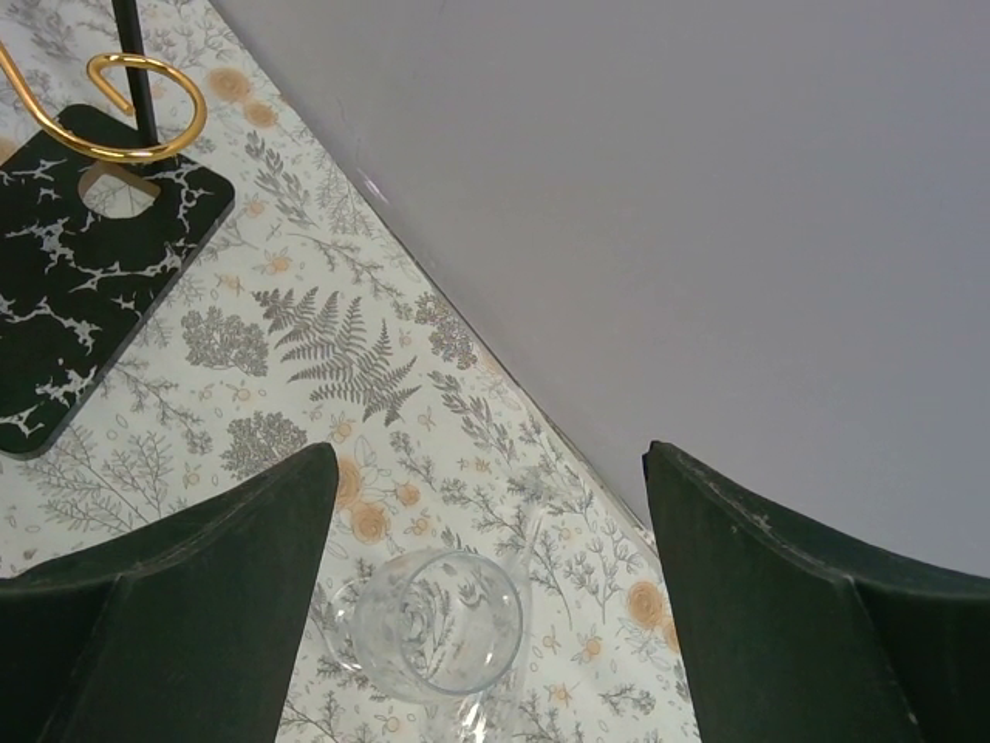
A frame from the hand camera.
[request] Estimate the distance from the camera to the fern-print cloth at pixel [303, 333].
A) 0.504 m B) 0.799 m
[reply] A
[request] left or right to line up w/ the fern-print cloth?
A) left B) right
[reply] A
